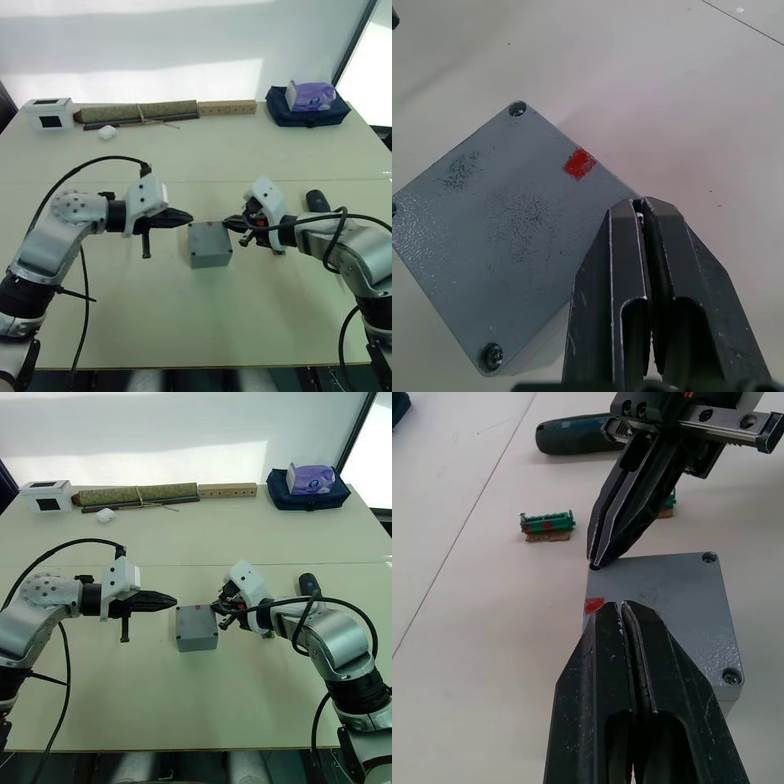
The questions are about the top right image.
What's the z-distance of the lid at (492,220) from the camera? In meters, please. I'd estimate 0.112 meters.
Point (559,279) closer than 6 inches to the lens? Yes.
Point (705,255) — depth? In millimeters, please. Looks like 67 millimeters.
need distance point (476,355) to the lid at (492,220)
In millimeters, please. Around 42 millimeters.
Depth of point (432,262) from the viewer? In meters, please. Close to 0.109 meters.
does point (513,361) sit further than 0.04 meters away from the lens Yes.
